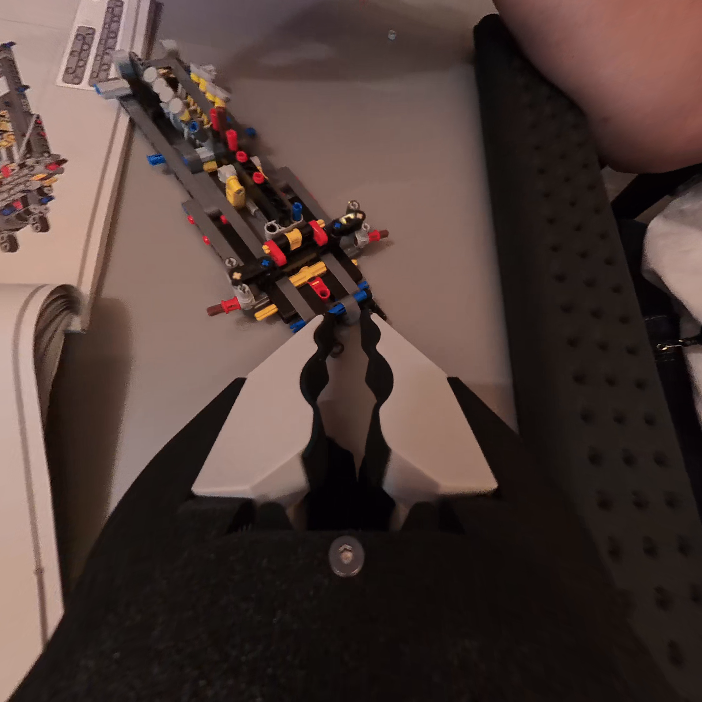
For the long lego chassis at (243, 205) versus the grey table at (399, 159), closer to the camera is the long lego chassis.
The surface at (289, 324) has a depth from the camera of 16.9cm.
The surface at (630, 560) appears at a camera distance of 14.5cm.
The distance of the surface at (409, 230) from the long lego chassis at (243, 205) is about 11.0cm.
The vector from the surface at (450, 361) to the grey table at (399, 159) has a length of 16.0cm.
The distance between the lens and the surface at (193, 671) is 3.8cm.
